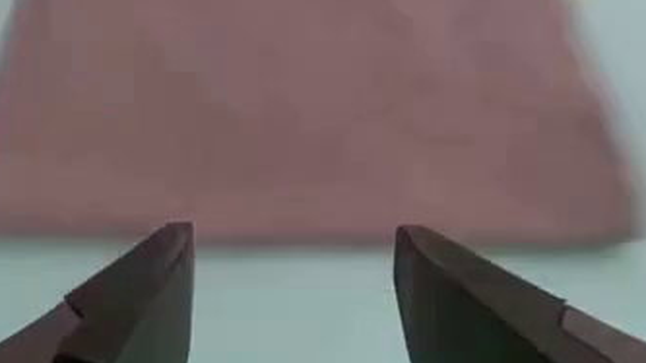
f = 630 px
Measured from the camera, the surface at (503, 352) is 7.5 centimeters away.
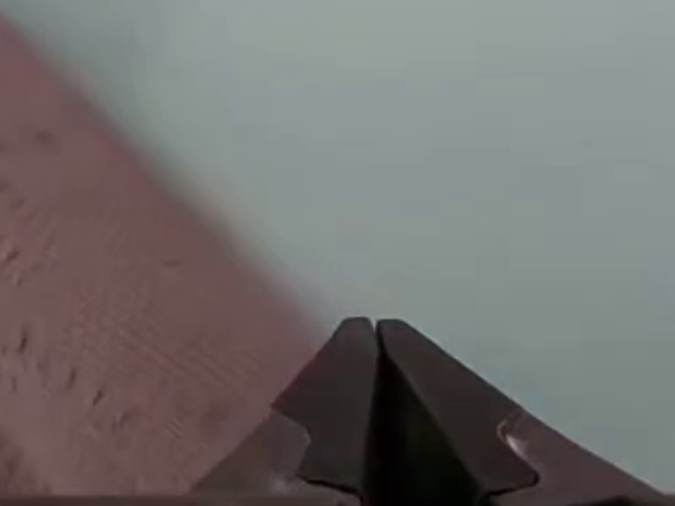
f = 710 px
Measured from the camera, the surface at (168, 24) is 22.1 centimeters away.
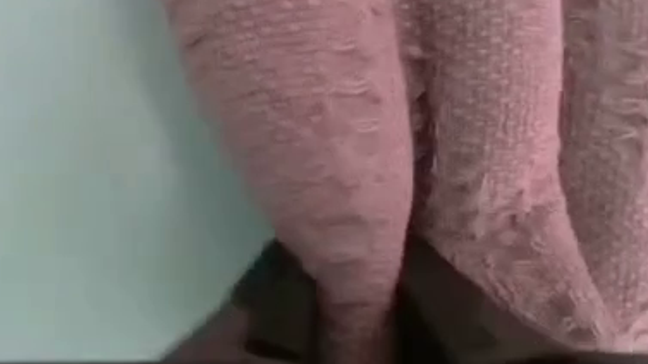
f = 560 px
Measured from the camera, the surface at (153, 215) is 10.7 centimeters away.
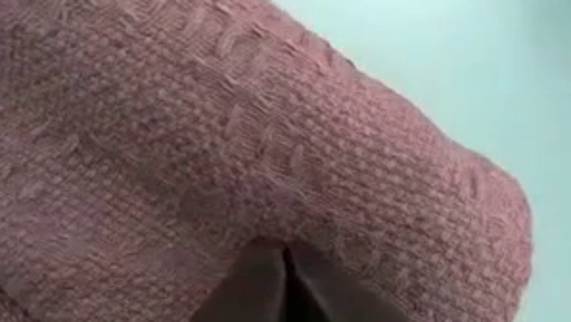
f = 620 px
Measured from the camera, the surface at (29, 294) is 11.3 centimeters away.
